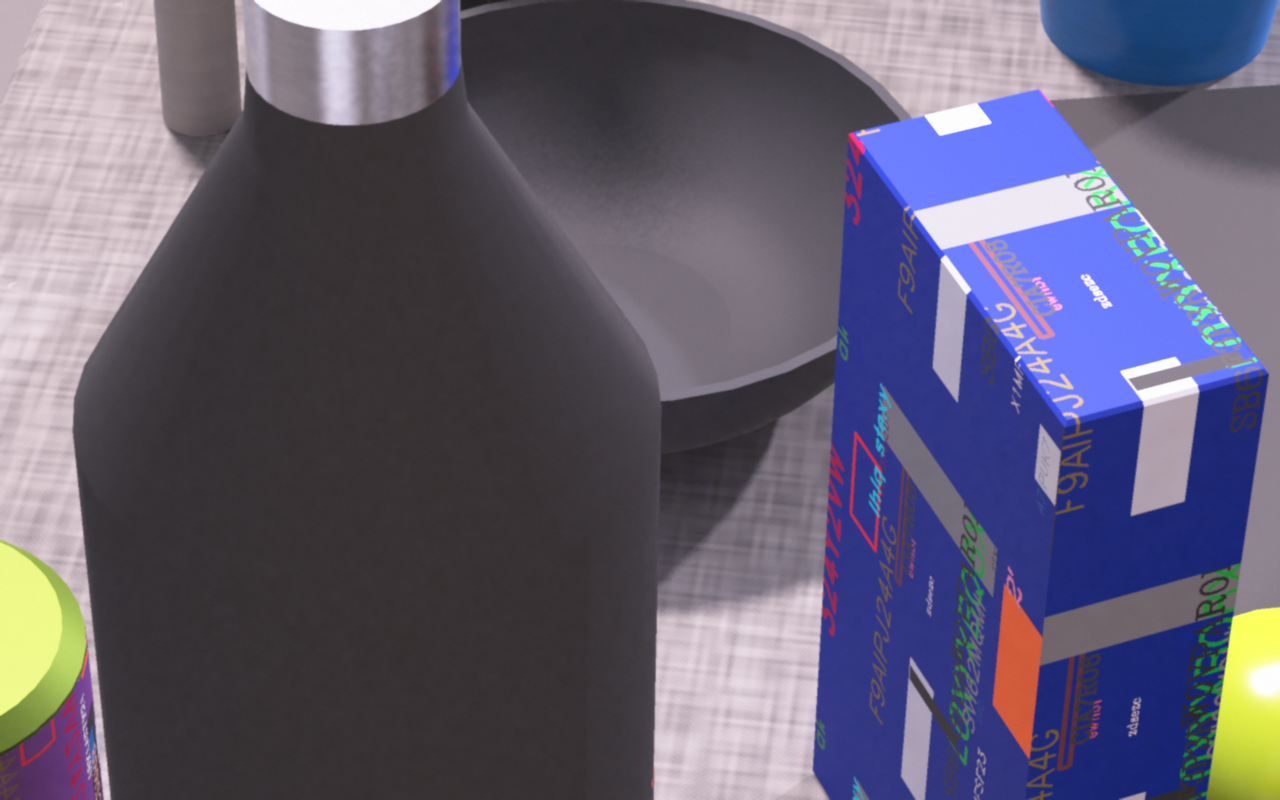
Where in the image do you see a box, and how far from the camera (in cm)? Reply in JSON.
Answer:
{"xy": [1024, 477], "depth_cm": 72.0}

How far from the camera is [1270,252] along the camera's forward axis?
1008 millimetres

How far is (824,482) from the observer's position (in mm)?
944

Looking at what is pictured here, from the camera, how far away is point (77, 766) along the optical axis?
0.73 meters

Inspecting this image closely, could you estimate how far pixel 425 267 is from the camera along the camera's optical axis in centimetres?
56.4

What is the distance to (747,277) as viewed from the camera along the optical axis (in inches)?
39.15

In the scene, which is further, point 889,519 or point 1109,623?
point 889,519

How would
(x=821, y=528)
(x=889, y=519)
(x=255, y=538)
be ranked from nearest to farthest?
1. (x=255, y=538)
2. (x=889, y=519)
3. (x=821, y=528)

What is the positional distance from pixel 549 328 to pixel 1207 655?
0.709 ft

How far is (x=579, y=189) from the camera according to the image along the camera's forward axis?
3.330 feet

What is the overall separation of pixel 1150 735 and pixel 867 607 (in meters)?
0.08

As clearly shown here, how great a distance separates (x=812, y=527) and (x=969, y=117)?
0.19 metres

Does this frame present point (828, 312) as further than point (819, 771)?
Yes

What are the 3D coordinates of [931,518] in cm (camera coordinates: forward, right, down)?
(76.8, 5.5, 2.3)

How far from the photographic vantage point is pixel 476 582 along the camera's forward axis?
1.886 feet

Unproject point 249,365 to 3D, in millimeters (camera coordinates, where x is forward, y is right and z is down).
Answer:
(568, -55, -5)

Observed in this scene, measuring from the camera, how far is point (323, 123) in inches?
21.81

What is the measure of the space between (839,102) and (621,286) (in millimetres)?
70
